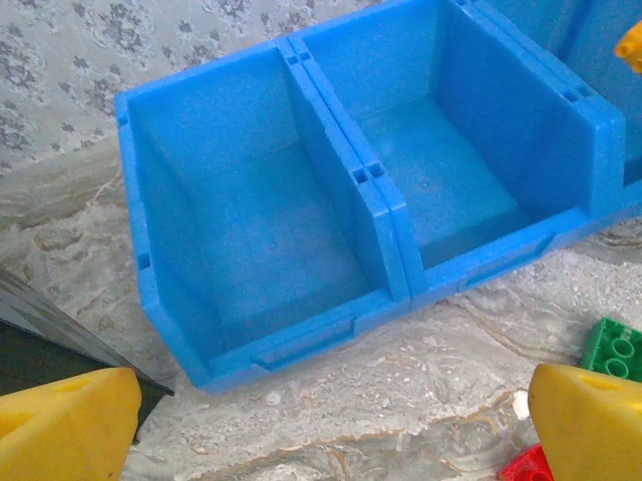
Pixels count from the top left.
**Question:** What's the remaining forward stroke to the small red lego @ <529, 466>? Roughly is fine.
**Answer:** 9 cm

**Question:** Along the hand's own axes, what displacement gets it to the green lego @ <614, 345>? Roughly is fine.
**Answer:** right: 19 cm / down: 11 cm / forward: 14 cm

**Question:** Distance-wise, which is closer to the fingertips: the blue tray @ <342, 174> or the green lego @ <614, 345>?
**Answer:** the blue tray

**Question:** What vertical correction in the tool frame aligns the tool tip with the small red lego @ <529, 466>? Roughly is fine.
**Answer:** down: 16 cm

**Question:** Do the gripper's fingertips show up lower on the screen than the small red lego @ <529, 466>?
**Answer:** no

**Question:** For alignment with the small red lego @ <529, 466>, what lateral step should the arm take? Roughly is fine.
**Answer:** right: 12 cm

